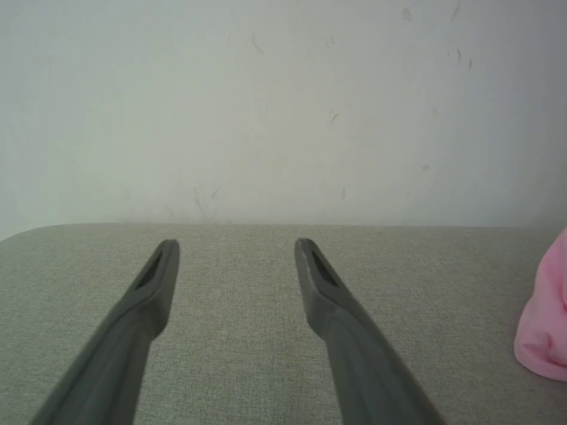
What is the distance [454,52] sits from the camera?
1.383 ft

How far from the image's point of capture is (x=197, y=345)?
218 mm

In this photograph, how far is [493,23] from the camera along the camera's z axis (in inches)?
15.87

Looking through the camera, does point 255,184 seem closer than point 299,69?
No

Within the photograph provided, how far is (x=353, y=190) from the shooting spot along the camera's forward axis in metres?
0.529

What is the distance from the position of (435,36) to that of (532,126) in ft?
0.691

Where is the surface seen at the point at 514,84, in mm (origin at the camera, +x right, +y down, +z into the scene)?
(328, -183, 443)

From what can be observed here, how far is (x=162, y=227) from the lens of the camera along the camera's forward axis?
40.0 centimetres

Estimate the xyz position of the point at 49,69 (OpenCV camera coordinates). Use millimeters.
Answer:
(-370, -228, 414)

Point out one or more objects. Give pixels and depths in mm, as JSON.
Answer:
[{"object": "pale wall", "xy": [249, 104], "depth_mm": 452}]

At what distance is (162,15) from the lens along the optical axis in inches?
15.27

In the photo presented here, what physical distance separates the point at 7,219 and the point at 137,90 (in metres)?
0.431

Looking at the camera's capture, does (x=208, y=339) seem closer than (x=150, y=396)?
No

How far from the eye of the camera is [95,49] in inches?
15.91

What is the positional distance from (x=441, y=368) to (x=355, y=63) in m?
0.383

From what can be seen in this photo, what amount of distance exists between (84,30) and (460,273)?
578 mm

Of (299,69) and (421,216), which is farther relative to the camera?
(421,216)

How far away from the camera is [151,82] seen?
43.1 centimetres
